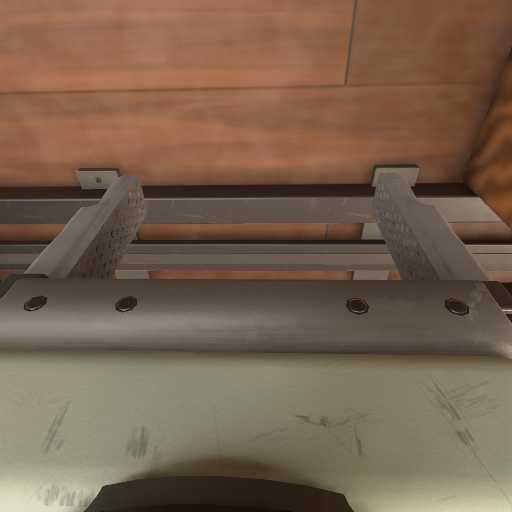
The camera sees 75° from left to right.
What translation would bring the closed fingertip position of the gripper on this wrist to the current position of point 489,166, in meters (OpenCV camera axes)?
(0.281, -0.078, 0.243)

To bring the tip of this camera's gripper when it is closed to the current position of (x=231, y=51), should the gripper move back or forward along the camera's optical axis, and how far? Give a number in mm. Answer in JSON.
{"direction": "forward", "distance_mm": 221}

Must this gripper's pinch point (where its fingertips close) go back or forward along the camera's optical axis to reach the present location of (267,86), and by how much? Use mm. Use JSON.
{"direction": "forward", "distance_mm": 243}

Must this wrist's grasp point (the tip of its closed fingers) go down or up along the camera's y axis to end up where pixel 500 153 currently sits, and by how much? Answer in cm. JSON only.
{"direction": "up", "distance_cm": 8.8}

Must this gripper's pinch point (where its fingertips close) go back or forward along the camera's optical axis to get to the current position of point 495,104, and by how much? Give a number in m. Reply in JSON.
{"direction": "forward", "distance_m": 0.232}

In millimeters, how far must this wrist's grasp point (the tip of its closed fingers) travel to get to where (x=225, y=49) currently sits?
303

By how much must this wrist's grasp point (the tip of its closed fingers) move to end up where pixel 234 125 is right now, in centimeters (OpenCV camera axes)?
(-2.9, -13.9, 27.3)

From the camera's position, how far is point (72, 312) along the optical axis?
73 millimetres

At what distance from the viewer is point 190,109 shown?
42.4cm

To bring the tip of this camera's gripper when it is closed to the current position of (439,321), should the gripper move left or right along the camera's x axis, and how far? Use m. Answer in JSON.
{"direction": "right", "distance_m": 0.037}

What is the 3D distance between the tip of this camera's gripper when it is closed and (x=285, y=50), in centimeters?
30.0

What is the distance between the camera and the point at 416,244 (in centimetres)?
11.3

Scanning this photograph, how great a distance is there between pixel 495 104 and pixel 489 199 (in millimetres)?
110

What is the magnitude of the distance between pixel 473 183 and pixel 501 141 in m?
0.065

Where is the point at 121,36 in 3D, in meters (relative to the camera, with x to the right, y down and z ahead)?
(-0.151, -0.247, 0.377)

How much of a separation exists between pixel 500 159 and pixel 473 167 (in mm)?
52

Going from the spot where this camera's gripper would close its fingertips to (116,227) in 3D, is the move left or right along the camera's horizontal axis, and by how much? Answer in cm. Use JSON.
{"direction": "left", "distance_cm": 5.7}

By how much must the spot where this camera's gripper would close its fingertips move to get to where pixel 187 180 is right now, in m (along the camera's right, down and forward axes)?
(-0.100, -0.079, 0.324)

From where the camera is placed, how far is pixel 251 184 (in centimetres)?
48.6

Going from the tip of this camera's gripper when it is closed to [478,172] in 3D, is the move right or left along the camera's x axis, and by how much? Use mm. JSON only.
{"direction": "right", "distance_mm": 282}
